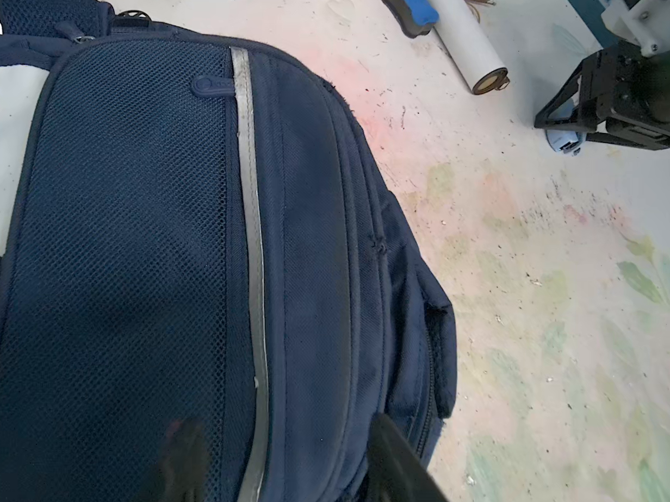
Going by the photo, to move the grey strip at (x=252, y=214) to where the student bag at (x=124, y=232) is, would you go right or left?

left

If the camera-carrying gripper advances 6 cm, do the fingertips travel past the point even with the grey strip at (x=252, y=214)? Yes or no?

No.

